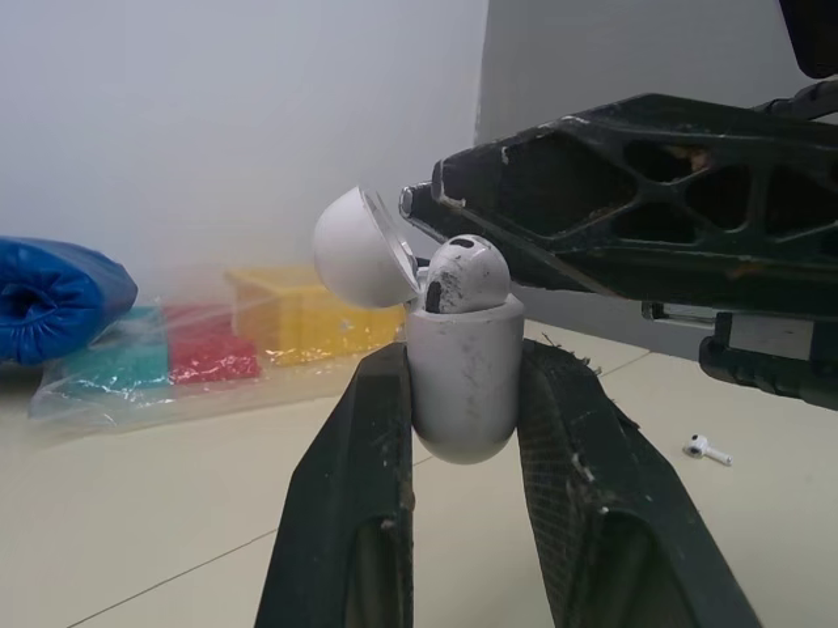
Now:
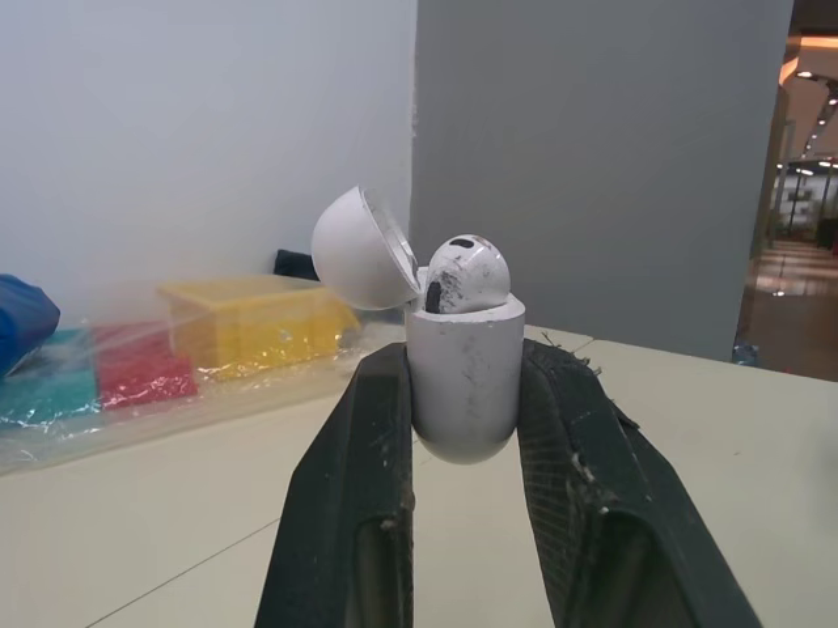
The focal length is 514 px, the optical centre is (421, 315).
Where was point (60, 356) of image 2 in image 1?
[136, 330]
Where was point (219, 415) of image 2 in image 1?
[284, 396]
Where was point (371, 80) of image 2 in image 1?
[438, 79]
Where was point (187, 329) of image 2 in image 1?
[255, 312]
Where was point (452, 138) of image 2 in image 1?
hidden
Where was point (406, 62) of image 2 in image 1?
[474, 61]
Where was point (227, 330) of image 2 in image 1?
[292, 315]
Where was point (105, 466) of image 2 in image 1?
[179, 435]
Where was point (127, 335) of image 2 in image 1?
[198, 314]
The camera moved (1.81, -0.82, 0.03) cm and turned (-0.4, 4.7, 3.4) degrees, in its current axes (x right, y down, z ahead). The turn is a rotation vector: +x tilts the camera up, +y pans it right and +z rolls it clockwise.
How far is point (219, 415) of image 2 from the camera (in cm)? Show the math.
In image 1: (284, 396)
Lens distortion: small
With the camera's turn undone = (284, 396) rotated by (0.4, -4.7, -3.4) degrees = (243, 404)
Disparity in x = 243 - 219 = 24 px
Pixels from centre = 243 - 421 = -178 px
Depth = (focal length × move right - pixels from centre × move ahead) / disparity = (514 × 1.81 - (-178) × 0.03) / 24 = (930.34 - (-5.34)) / 24 = 935.68 / 24 = 39.0 cm
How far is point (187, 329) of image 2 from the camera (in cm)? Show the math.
In image 1: (255, 312)
Lens distortion: small
With the camera's turn undone = (255, 312) rotated by (0.4, -4.7, -3.4) degrees = (207, 320)
Disparity in x = 207 - 187 = 20 px
Pixels from centre = 207 - 421 = -214 px
Depth = (focal length × move right - pixels from centre × move ahead) / disparity = (514 × 1.81 - (-214) × 0.03) / 20 = (930.34 - (-6.42)) / 20 = 936.76 / 20 = 46.8 cm
